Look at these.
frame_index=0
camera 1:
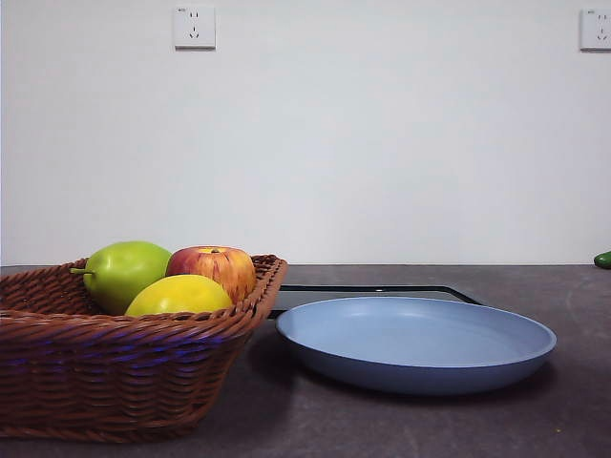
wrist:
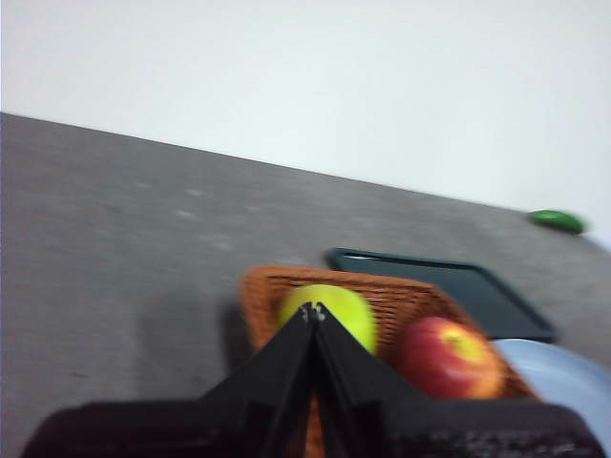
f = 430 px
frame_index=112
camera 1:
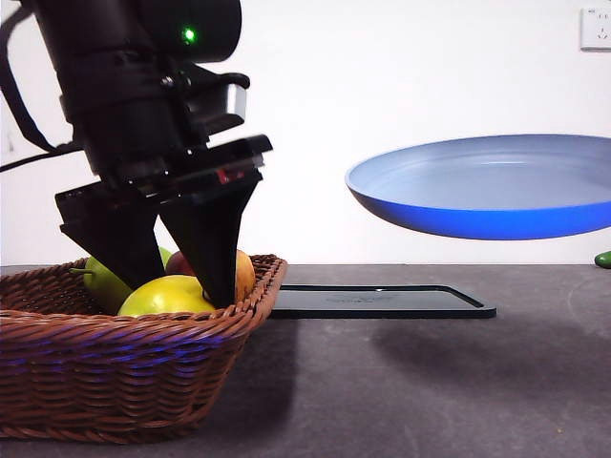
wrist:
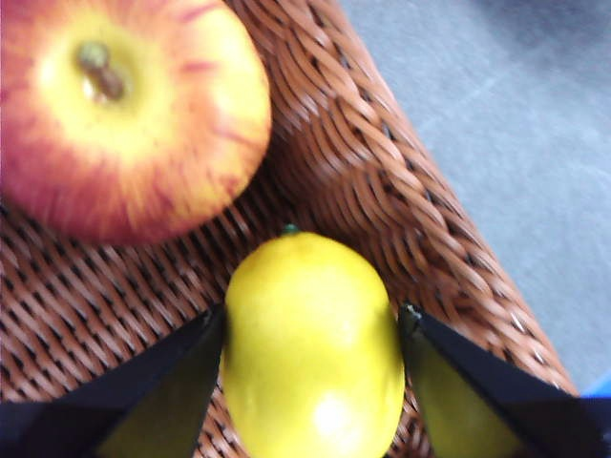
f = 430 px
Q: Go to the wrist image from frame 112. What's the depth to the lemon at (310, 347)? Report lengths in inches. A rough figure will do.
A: About 4 inches.
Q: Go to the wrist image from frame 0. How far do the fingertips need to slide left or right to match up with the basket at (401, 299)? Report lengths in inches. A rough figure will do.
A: It comes to 3 inches right.
